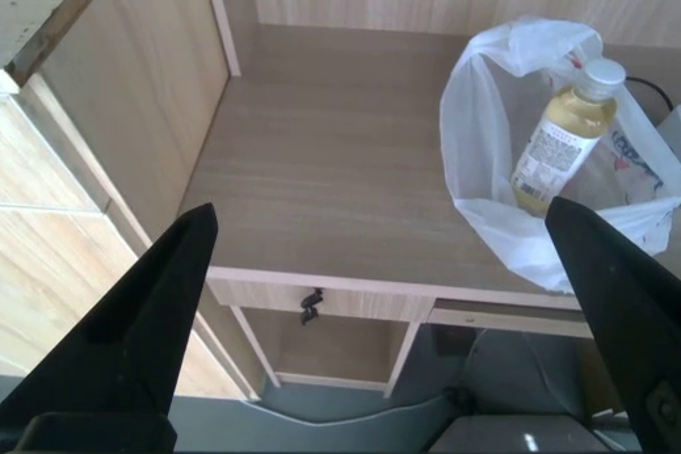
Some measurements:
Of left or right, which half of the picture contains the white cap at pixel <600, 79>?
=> right
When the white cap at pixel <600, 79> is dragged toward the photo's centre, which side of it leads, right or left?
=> left
